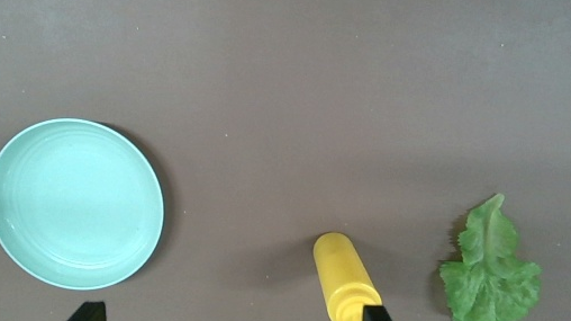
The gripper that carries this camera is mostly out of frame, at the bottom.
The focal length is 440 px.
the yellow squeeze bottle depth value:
37.9 centimeters
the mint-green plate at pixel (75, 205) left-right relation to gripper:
Left
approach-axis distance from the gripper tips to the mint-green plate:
34.0 centimeters
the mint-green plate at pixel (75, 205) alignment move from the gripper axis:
20.8 centimeters left, 3.7 centimeters down
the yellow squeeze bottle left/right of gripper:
Right
